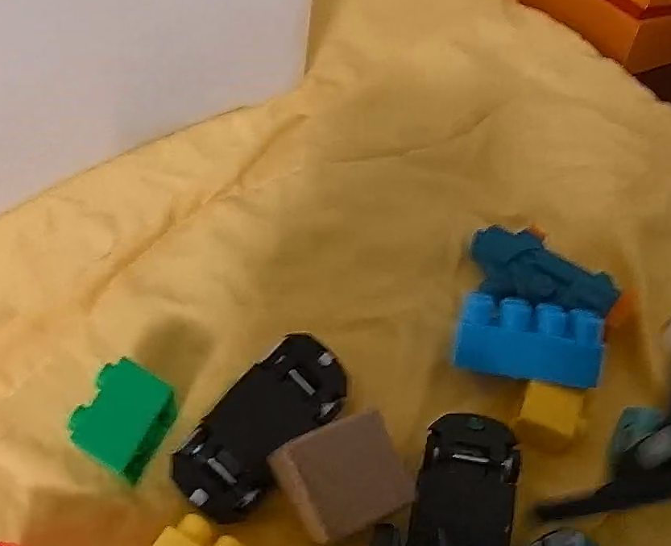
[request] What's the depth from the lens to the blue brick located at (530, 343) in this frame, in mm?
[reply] 186 millimeters
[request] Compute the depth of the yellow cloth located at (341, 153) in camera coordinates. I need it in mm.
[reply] 266 millimeters
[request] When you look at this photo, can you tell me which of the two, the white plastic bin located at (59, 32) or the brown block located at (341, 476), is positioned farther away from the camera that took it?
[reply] the white plastic bin
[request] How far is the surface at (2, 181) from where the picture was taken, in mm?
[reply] 245 millimeters
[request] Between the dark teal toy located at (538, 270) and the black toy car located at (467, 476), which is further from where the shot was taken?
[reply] the dark teal toy
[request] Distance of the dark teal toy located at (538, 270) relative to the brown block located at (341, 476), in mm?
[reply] 111 millimeters
